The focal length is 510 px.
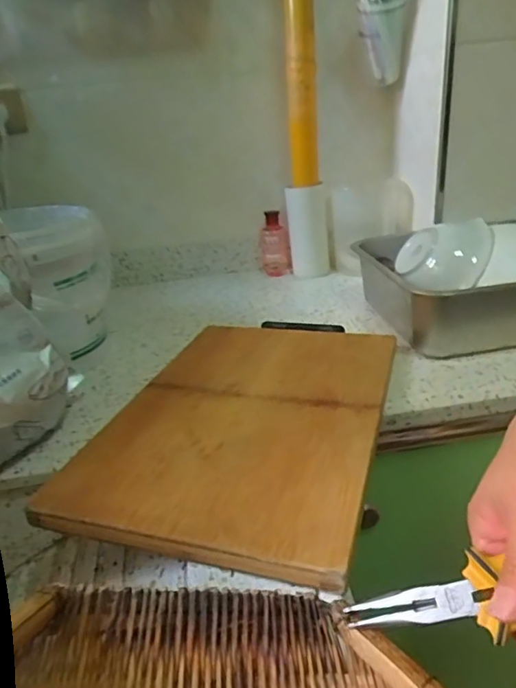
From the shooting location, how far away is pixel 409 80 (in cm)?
87.1

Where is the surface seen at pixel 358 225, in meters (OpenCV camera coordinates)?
(0.187, -0.220, 0.949)

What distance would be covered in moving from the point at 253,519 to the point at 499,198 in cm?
80.5

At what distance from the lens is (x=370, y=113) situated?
92.9 centimetres

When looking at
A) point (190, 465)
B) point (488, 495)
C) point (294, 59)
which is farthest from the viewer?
point (294, 59)

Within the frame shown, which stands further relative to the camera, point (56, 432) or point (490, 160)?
point (490, 160)

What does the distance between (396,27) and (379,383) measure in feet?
2.084

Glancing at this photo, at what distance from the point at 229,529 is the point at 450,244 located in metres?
0.511

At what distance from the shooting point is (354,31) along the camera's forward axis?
2.908 ft

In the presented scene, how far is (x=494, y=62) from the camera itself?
81.9cm

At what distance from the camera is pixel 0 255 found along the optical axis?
52.1cm

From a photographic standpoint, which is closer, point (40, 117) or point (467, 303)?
point (467, 303)

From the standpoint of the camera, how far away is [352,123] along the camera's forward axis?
0.932m

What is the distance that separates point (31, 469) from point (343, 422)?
0.320 metres

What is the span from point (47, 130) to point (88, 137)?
0.242 ft

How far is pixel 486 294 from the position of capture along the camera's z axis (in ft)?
1.966

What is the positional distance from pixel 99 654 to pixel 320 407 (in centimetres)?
32.4

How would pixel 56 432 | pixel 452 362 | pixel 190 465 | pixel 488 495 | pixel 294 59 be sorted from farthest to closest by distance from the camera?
pixel 294 59, pixel 452 362, pixel 56 432, pixel 190 465, pixel 488 495

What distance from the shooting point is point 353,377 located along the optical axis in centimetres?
59.8

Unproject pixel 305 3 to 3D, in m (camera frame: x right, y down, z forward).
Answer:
(0.077, -0.550, 0.825)

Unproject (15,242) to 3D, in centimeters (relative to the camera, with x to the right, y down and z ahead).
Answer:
(-26.9, -11.3, 56.5)

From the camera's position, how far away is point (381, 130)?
94.1 centimetres

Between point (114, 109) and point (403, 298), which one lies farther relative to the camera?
point (114, 109)
